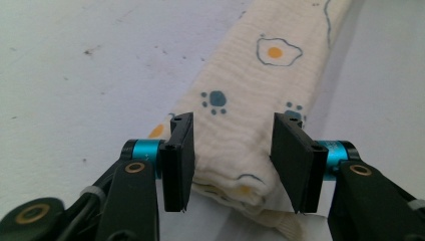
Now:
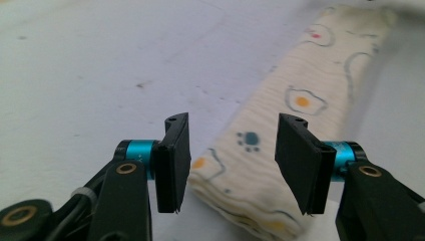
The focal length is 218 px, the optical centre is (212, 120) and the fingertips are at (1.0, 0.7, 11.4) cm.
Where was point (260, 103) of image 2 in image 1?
[226, 56]
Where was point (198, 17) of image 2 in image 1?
out of view
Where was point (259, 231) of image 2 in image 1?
[227, 199]
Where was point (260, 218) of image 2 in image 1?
[226, 186]
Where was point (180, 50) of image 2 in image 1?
[133, 7]
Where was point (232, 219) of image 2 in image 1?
[198, 189]
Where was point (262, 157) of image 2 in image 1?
[229, 120]
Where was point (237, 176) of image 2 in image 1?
[200, 144]
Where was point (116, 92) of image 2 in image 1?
[60, 63]
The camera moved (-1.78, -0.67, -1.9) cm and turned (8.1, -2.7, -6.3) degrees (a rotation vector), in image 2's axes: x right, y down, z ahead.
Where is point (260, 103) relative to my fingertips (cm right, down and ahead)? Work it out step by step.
Same point in image 1: (226, 56)
Lens distortion: small
Without the rotation = (226, 56) rotated by (-8.1, 2.7, 6.3) degrees = (241, 90)
Parallax in x = 241 - 260 = -19 px
Pixels from centre = 241 - 212 = 29 px
Depth = (focal length * move right - pixels from centre * move ahead) / parallax = (218 * (-1.78) - 29 * (-1.9)) / (-19) = (-388.04 - (-55.1)) / (-19) = -332.94 / (-19) = 17.5 cm
Right of the camera = (x - centre x) * depth / focal length = (260 - 212) * 17.5 / 218 = 3.9 cm
Down from the camera = (y - centre y) * depth / focal length = (103 - 120) * 17.5 / 218 = -1.4 cm
Offset = (right, down, depth) - fingertips = (3.9, -1.4, 17.5) - (1.0, 0.7, 11.4) = (2.9, -2.1, 6.1) cm
If I closed now, would that point be between the fingertips? no
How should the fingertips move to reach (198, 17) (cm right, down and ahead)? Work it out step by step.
Same point in image 1: out of view, so can't triangulate
Depth by eye: about 27.4 cm
Right of the camera = (x - centre x) * depth / focal length = (198 - 212) * 27.4 / 218 = -1.8 cm
Down from the camera = (y - centre y) * depth / focal length = (17 - 120) * 27.4 / 218 = -12.9 cm
Offset = (right, down, depth) - fingertips = (-1.8, -12.9, 27.4) - (1.0, 0.7, 11.4) = (-2.8, -13.6, 16.0) cm
If I closed now, would that point be between the fingertips? no
